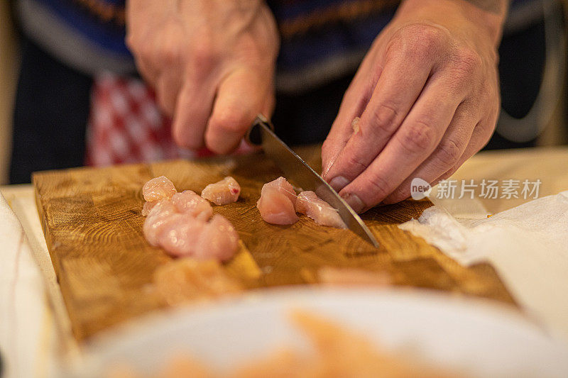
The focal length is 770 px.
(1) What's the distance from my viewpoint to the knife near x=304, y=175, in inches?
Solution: About 21.4 inches.
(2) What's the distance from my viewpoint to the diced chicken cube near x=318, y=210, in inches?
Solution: About 20.2 inches.
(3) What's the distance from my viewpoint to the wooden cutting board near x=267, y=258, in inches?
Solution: About 18.6 inches.
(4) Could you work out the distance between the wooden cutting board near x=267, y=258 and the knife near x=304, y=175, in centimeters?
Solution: Around 9.2 centimeters.
